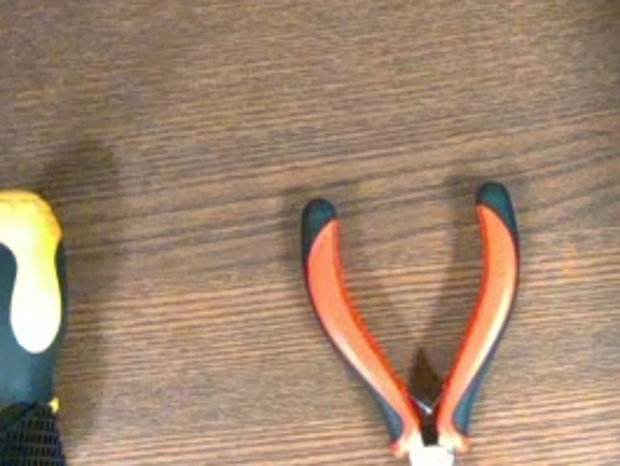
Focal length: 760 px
Operator: Estimate how far from the lens the yellow-and-black screwdriver handle @ (8, 296) is. In millimeters, please. A rough figure will do. Tell me briefly.
Robot: Somewhere near 231 millimeters.
Operator: Let me know the depth of the spot at pixel (452, 172). In millimeters, please. A rough figure will do. Tell me briefly.
Robot: Estimated at 249 millimeters.
Operator: From where this photo was taken, how far away is the spot at pixel (10, 331) in millimeters? A rough figure will do. Tell me briefly.
Robot: Its depth is about 231 millimeters.
Operator: Where along the depth axis is the spot at pixel (607, 357), counting from the camera in millimeters? A rough figure will do. Tell me briefly.
Robot: The camera is 237 millimeters from the spot at pixel (607, 357).
Operator: does the camera sit more than 200 millimeters from the spot at pixel (305, 221)
True or false?
Robot: True
